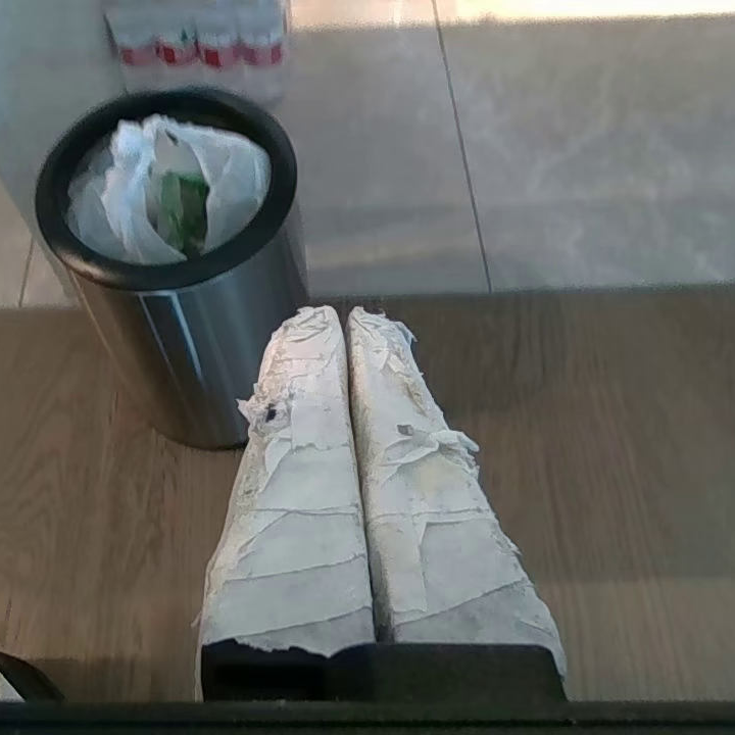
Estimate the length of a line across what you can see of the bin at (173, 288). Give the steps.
True span ≈ 36.5 cm
Edge pixels: (158, 92), (186, 443)
Span in pixels = sqrt((186 - 158)^2 + (443 - 92)^2) = 352 px
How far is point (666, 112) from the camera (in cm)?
100.0
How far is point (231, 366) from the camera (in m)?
0.608
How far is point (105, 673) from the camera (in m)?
0.668
